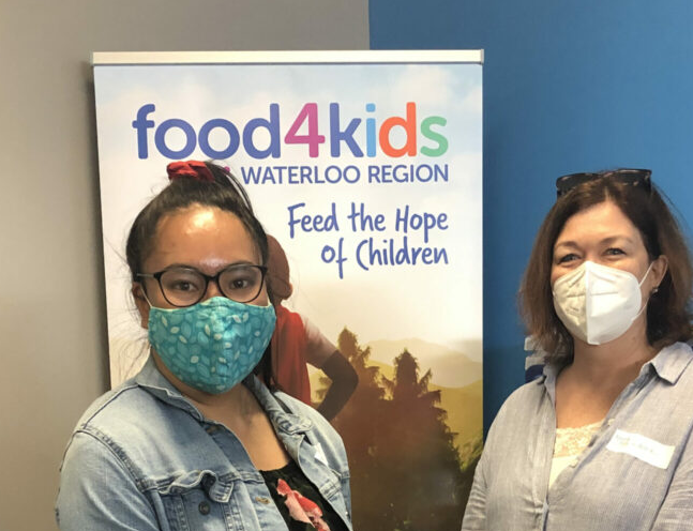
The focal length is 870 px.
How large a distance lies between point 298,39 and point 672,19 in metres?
1.30

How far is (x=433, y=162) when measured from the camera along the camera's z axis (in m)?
2.57

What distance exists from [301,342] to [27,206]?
89 cm

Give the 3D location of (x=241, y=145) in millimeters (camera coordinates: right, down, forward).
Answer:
(-305, -349, 2549)

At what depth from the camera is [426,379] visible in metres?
2.53

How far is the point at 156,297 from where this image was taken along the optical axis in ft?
4.25

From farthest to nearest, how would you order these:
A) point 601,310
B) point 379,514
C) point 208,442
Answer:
point 379,514, point 601,310, point 208,442

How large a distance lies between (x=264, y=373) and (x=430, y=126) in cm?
128

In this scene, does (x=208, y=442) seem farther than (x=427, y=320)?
No

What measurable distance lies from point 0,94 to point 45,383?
0.84 metres

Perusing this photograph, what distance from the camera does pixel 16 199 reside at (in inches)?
99.0

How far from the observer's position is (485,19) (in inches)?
119

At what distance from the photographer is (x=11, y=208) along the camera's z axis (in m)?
2.50

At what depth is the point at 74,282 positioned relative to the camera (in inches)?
103

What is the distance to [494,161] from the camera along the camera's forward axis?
3.00 meters

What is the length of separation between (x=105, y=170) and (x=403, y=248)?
889mm

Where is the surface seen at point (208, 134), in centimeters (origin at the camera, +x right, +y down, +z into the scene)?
(-40, -38, 254)

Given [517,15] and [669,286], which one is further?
[517,15]

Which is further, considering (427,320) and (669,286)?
(427,320)

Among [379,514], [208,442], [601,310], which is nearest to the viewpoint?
[208,442]

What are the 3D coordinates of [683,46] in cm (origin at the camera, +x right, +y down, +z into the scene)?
(93, -60, 241)

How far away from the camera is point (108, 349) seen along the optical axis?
263 centimetres

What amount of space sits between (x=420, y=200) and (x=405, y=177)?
0.08 m
